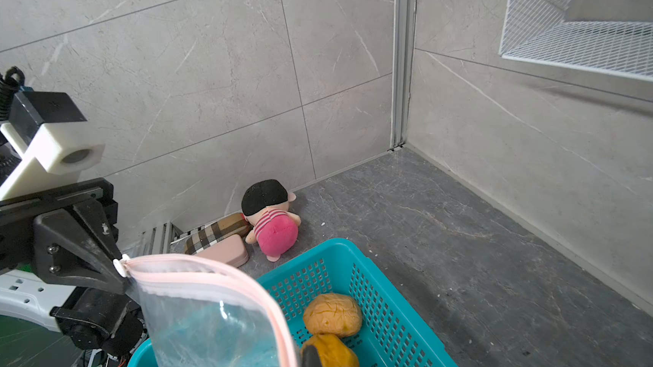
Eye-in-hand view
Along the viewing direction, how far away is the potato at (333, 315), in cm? 37.5 cm
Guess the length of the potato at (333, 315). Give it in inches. 3.4 in
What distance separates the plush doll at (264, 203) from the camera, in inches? 22.6 in
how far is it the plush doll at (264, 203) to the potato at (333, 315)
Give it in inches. 11.3 in
